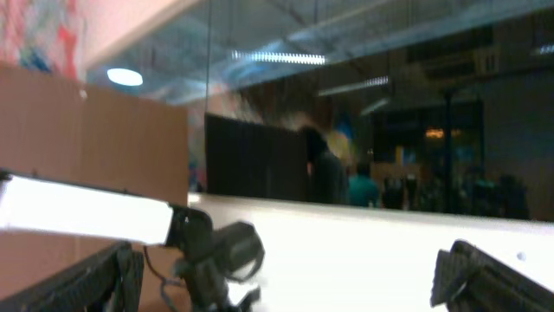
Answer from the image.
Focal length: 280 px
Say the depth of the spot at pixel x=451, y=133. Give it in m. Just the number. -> 2.79
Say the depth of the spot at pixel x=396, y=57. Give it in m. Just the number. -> 3.17
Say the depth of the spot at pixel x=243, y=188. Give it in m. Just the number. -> 1.18
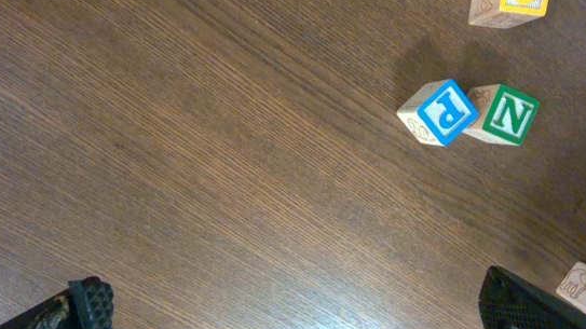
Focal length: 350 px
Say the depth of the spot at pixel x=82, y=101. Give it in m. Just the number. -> 0.22
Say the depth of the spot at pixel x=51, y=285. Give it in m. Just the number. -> 0.23
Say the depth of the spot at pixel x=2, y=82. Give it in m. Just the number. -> 0.21
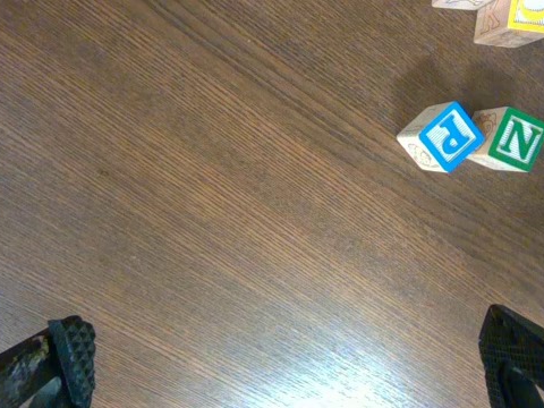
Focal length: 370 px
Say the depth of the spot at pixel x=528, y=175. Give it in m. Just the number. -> 0.25
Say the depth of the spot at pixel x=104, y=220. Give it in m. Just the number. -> 0.23
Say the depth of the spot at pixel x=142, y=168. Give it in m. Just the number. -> 0.23
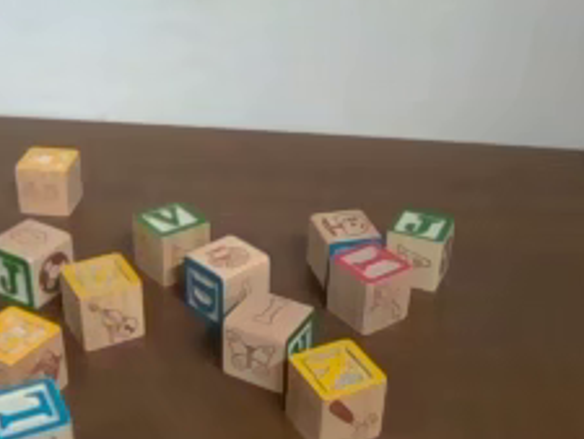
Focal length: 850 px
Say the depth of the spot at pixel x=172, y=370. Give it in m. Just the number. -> 0.38
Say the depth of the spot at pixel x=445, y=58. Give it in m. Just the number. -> 0.60
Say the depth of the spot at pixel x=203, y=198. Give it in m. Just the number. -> 0.53
